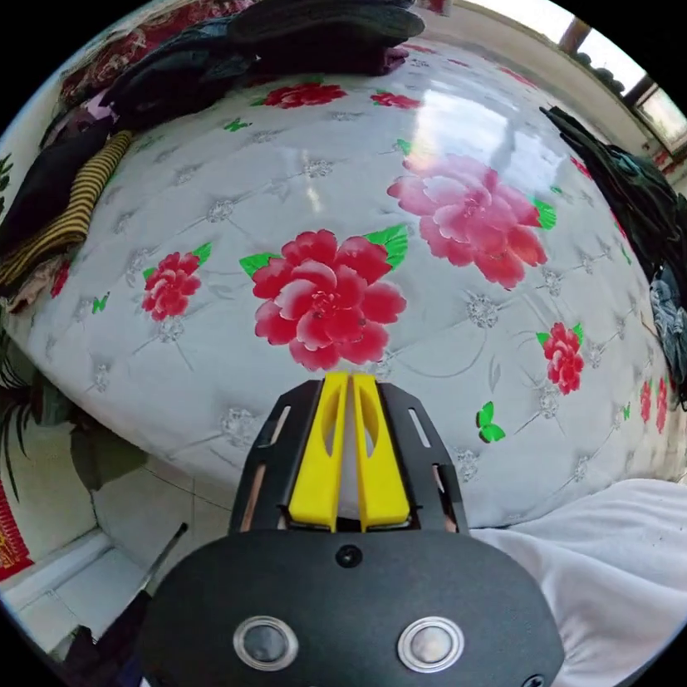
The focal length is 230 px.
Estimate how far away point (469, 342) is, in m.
0.227
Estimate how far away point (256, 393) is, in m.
0.212
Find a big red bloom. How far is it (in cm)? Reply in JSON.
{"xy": [169, 286], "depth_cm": 21.9}
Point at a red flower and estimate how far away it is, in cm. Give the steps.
Position in the image: (327, 302)
Opposite edges: (263, 303), (400, 295)
Size in pixels = √((400 - 263)² + (303 - 295)²) = 137 px
Real size ≈ 14.0 cm
Distance = focal length × real size / size in pixels = 230 × 14.0 / 137 = 23.5 cm
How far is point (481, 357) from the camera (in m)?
0.226
